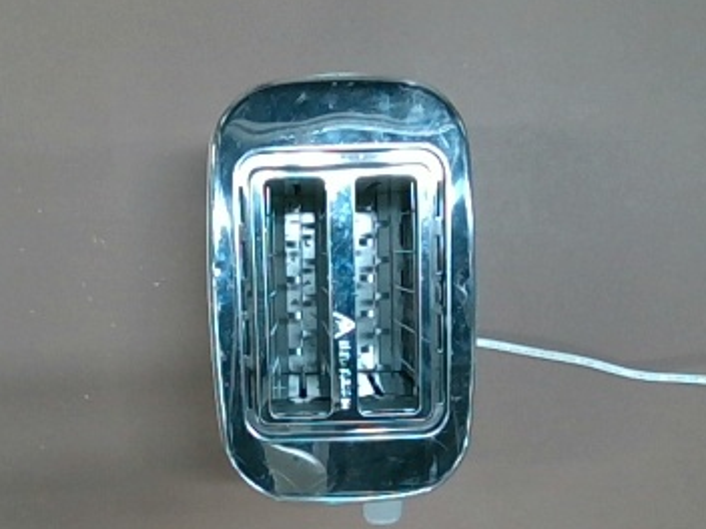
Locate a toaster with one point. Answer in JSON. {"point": [345, 317]}
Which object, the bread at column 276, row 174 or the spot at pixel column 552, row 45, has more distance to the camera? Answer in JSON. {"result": null}
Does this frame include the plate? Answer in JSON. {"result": false}
